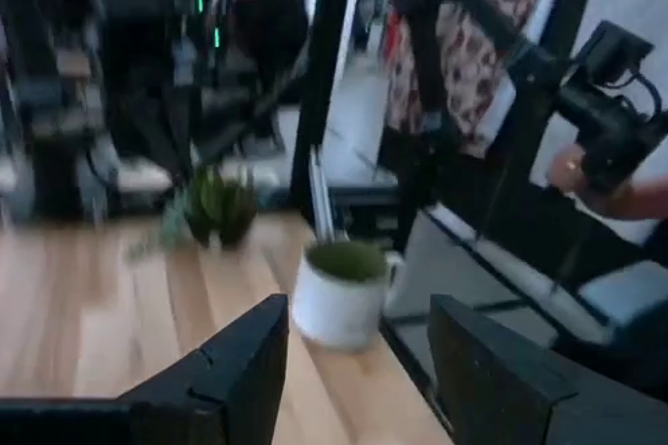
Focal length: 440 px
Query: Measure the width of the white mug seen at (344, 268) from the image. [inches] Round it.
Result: 4 in
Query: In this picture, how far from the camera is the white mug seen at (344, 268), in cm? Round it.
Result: 50 cm
